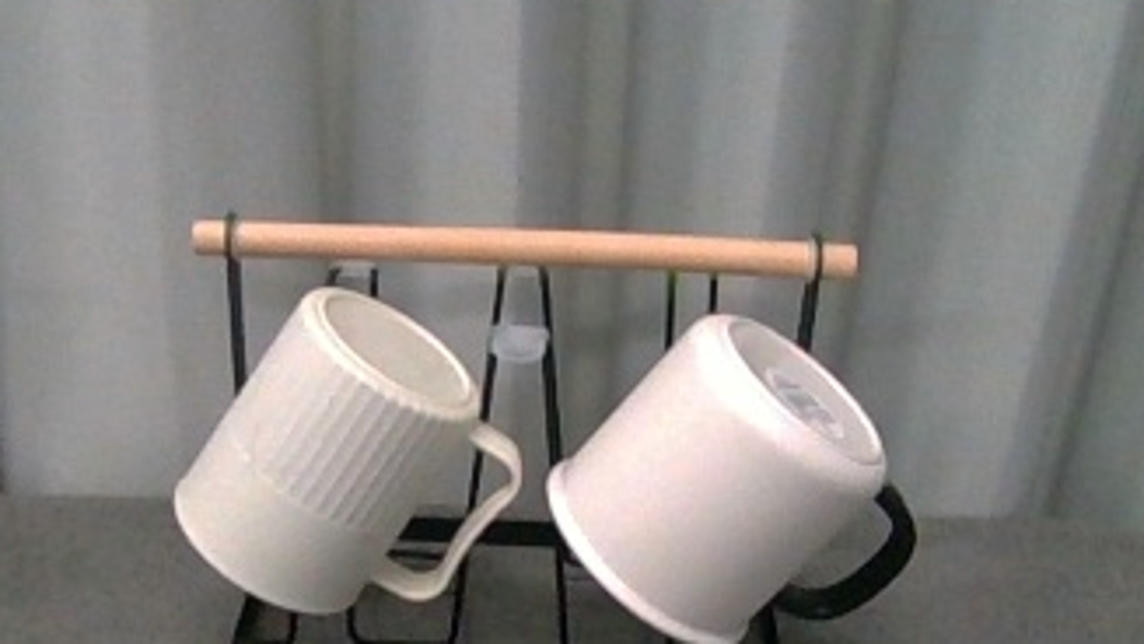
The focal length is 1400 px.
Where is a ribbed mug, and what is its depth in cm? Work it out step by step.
Location: (337, 449)
Endpoints: (269, 605), (442, 346)
Size in pixels = √((442 - 269)² + (605 - 346)²) = 311 px
True size ≈ 11.5 cm
Depth = focal length · true size / size in pixels = 1400 · 11.5 / 311 = 51.8 cm
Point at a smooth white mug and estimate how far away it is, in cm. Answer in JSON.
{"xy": [725, 484], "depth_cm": 46.3}
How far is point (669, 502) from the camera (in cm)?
47.3
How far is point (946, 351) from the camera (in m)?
0.674
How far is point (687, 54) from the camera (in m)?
0.616
